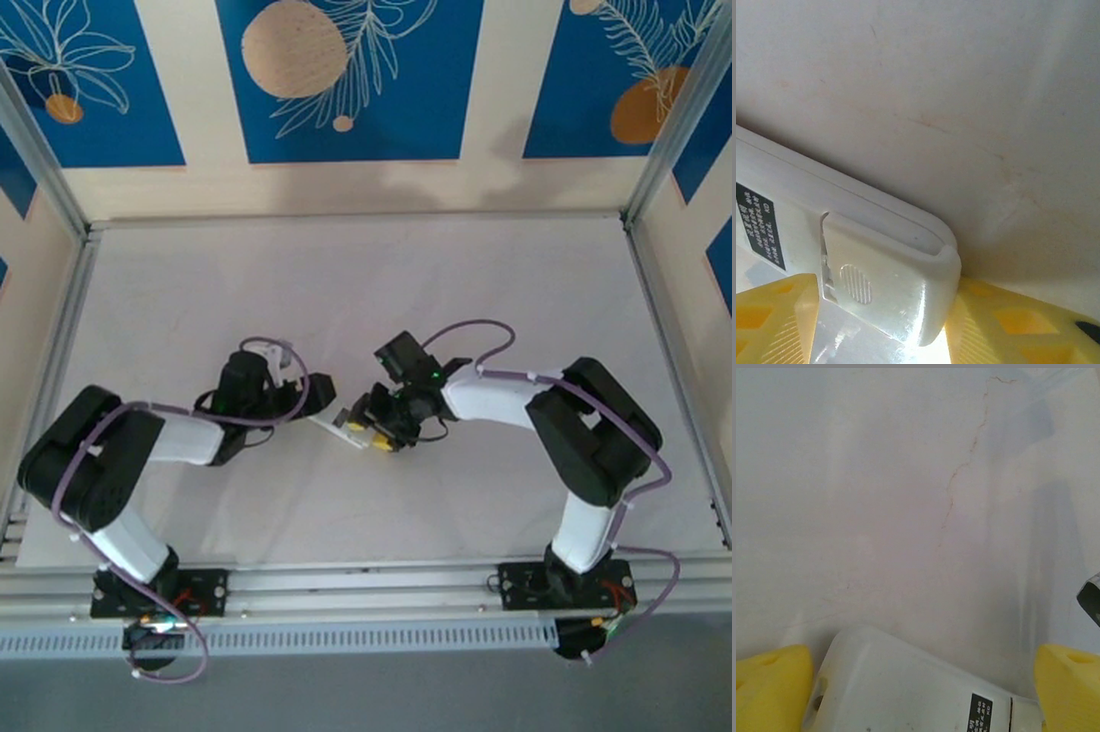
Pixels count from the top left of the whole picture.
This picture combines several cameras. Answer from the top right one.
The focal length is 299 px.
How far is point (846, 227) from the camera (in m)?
0.075
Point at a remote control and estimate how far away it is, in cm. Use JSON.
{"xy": [787, 190], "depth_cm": 8.1}
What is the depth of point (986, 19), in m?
0.049
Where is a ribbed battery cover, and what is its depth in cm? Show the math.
Position in the image: (885, 281)
Edge pixels: (828, 267), (951, 301)
Span in the image = sqrt((951 - 828)^2 + (301 - 267)^2) = 128 px
Real span ≈ 3.6 cm
Distance = focal length * real span / span in the image = 299 * 3.6 / 128 = 8.4 cm
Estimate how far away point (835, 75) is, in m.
0.073
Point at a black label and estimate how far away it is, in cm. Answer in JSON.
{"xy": [756, 224], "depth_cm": 9.9}
